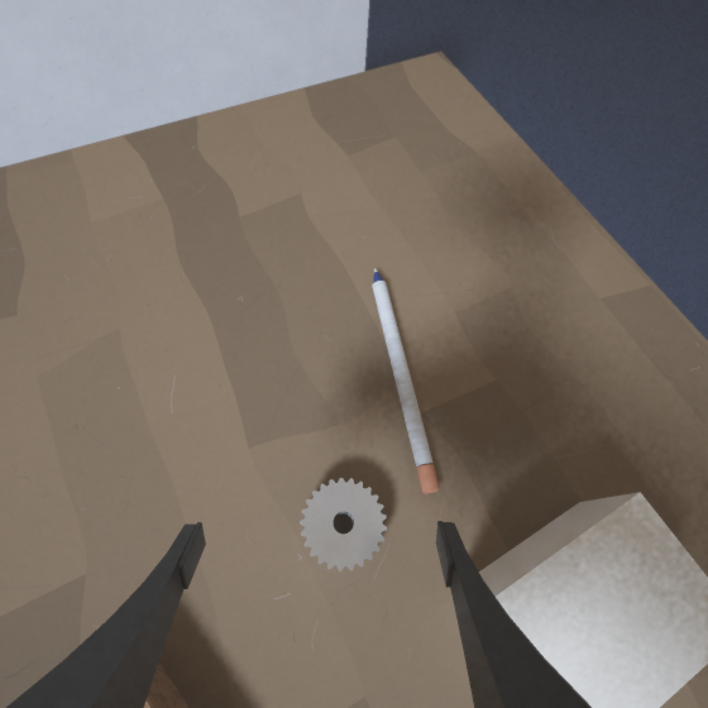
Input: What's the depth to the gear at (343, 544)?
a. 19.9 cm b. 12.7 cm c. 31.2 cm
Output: a
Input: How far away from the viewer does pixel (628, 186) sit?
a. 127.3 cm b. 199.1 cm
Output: a
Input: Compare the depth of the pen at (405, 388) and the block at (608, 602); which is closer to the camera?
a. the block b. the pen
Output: a
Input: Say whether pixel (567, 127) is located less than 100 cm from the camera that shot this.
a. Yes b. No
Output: b
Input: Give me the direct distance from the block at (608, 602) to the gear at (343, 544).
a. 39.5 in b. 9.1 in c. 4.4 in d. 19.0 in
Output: c
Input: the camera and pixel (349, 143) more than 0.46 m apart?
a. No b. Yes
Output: a
